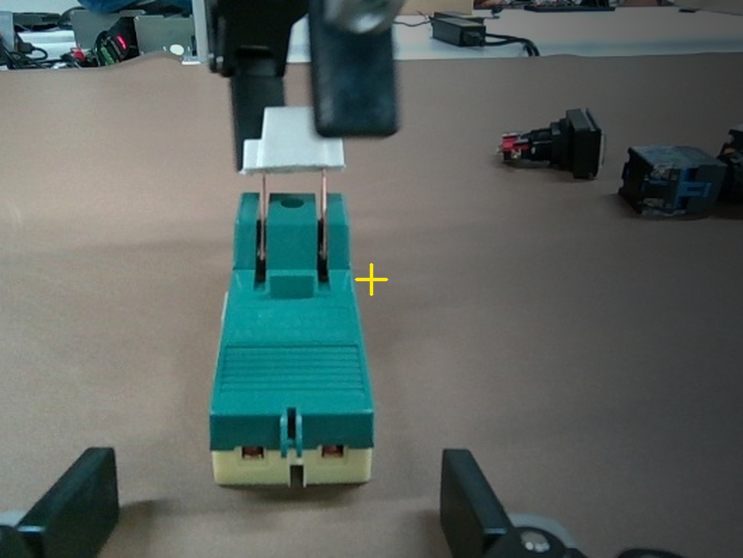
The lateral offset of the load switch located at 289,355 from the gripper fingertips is 0.3 cm to the right.
